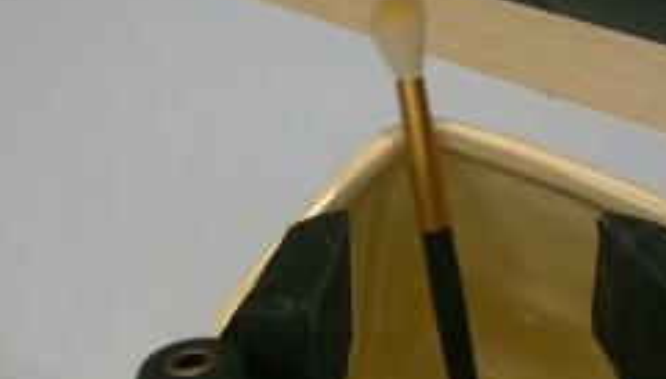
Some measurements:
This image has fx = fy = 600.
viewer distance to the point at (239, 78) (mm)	360
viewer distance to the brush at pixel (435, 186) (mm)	135
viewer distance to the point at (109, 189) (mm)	313
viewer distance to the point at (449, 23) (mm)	402
